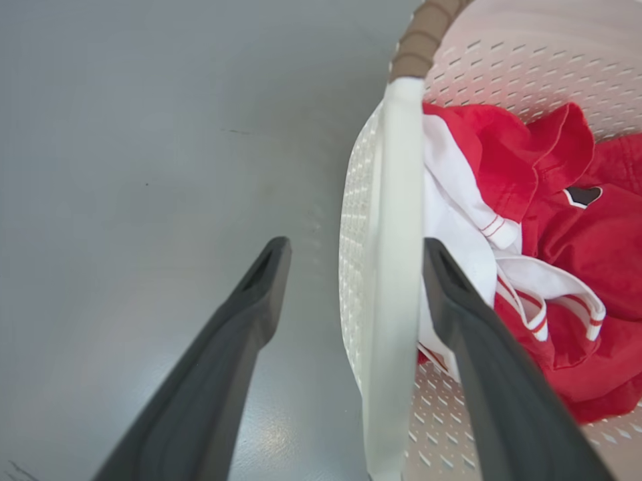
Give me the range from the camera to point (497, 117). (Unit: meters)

Its depth is about 0.179 m.

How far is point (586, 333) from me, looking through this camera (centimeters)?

Point (586, 333) sits about 17.3 cm away.

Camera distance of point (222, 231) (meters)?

It's roughly 0.247 m from the lens.

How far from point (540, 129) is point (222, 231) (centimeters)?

Roughly 22.1 cm.

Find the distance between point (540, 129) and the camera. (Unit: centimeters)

Around 18.2 cm.

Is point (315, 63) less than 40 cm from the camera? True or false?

True

